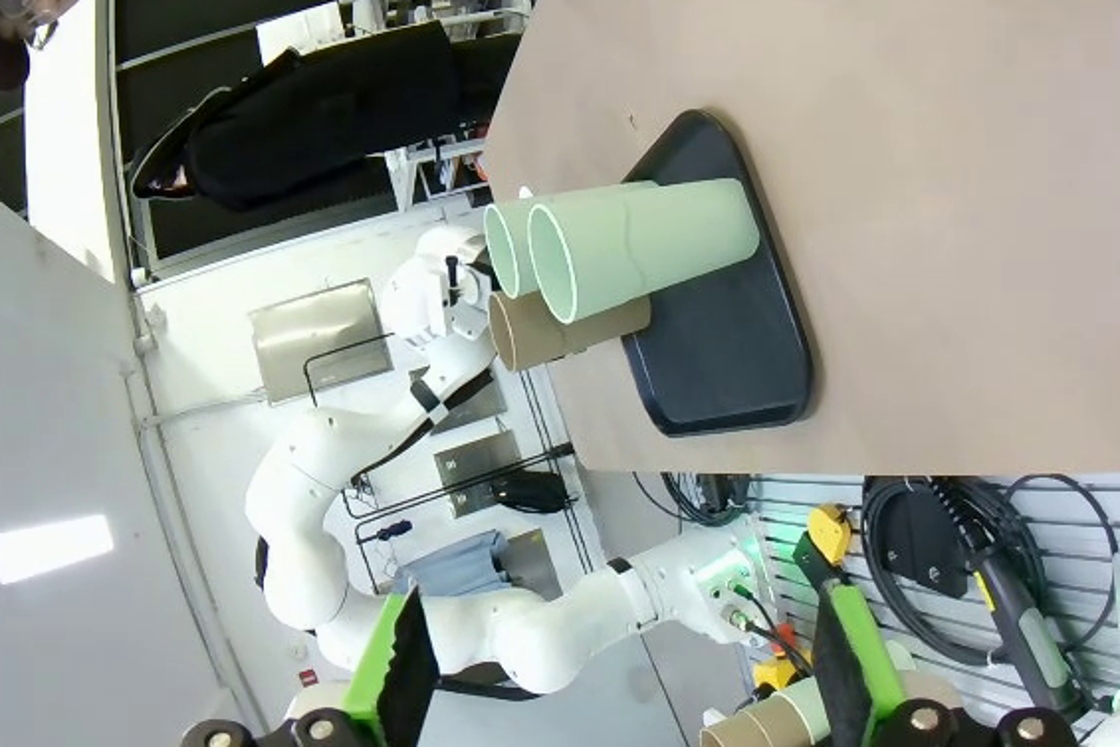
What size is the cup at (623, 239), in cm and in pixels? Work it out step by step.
Real size: about 16.9 cm
Edges: (534, 269), (747, 198)
Apparent size = sqrt((747 - 534)^2 + (269 - 198)^2) = 225 px
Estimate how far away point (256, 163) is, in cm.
211.3
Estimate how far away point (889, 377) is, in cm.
44.5
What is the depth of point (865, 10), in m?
0.352
